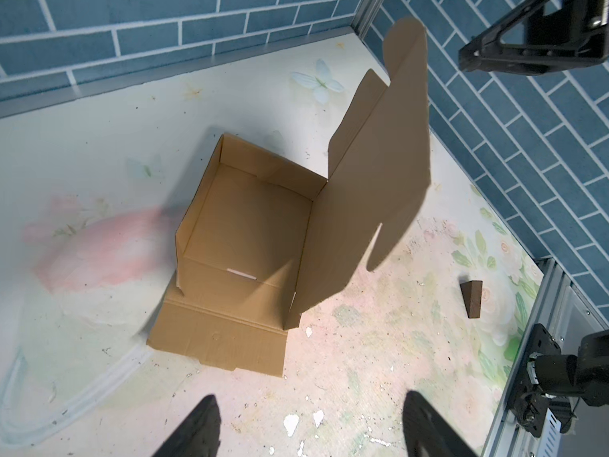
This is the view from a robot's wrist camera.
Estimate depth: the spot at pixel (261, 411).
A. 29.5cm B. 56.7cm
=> A. 29.5cm
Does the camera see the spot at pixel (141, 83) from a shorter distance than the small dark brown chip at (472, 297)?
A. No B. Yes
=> B. Yes
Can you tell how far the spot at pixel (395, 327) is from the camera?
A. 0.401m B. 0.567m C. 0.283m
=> A. 0.401m
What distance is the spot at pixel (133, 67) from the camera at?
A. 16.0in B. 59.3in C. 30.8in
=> A. 16.0in
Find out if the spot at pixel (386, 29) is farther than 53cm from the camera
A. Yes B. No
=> A. Yes
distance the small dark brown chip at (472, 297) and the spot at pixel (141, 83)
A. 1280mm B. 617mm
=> B. 617mm
